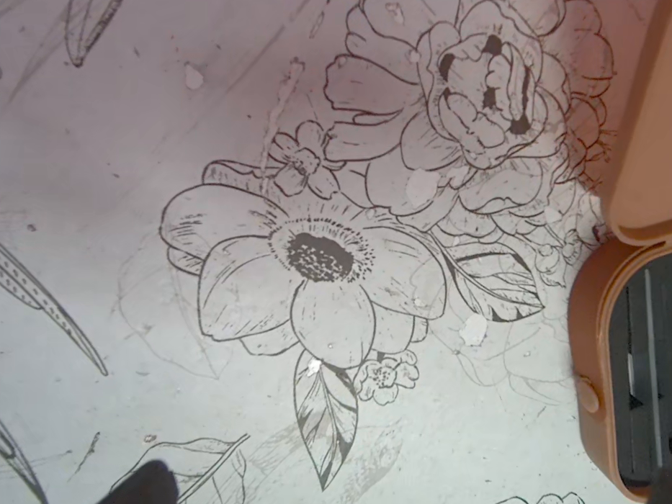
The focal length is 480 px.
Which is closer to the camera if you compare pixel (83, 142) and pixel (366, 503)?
pixel (83, 142)
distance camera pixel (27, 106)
15.2 cm
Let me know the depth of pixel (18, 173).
15.6 cm
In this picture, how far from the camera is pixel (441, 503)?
20.1 cm
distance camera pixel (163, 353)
17.3 cm
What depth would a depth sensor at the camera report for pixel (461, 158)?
17.1 cm
